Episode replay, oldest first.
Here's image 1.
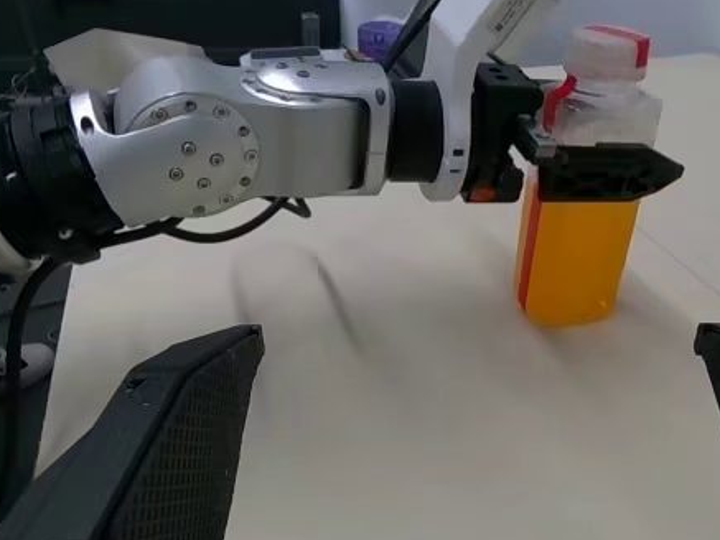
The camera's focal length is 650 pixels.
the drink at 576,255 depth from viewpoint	336 millimetres
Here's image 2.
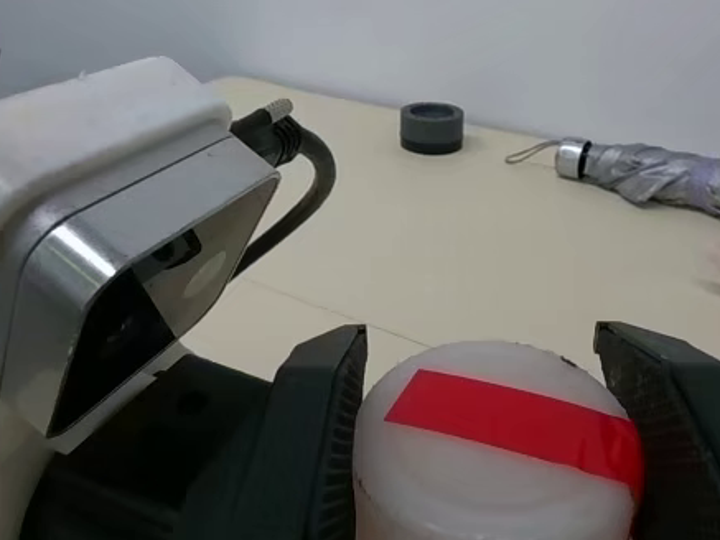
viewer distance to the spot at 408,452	80 millimetres
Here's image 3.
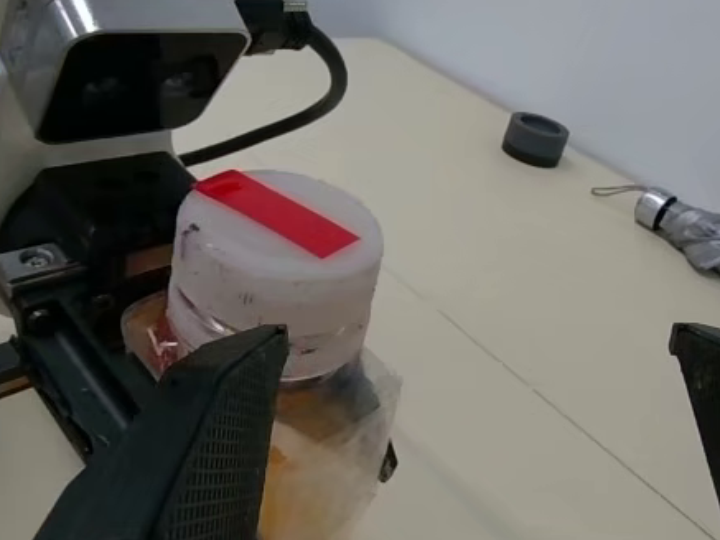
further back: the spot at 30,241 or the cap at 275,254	the spot at 30,241
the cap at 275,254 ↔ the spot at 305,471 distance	43 millimetres
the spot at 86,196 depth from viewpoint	162 millimetres
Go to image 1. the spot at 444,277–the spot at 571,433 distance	139 millimetres
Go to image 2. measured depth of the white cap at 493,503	73 millimetres
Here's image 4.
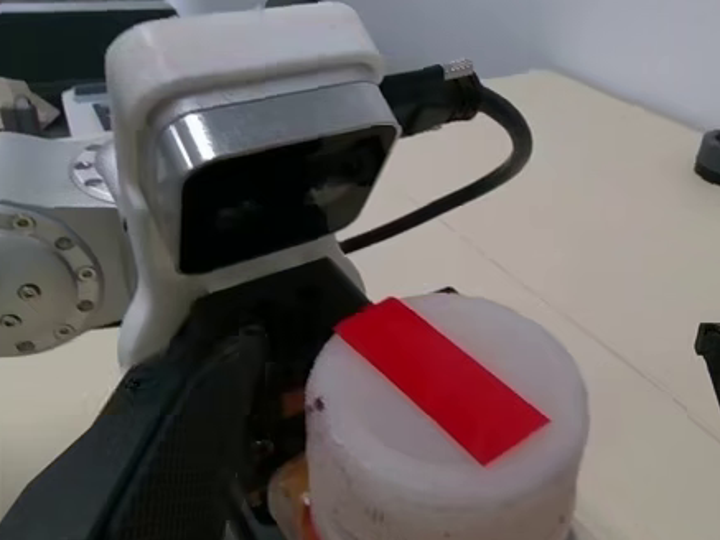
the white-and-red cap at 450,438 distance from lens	82 millimetres
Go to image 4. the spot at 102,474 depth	64 millimetres
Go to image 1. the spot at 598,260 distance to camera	339 millimetres
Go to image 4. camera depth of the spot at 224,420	85 millimetres
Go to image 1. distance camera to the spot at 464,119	281 millimetres
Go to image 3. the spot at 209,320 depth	124 millimetres
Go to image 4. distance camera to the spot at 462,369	91 millimetres
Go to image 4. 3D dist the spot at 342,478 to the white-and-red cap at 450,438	15 millimetres
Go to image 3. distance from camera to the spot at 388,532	264 millimetres
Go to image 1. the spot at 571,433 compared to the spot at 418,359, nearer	the spot at 571,433
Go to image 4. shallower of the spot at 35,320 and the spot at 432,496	the spot at 432,496
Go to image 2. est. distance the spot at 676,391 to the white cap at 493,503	25 millimetres
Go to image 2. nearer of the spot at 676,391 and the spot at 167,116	the spot at 676,391
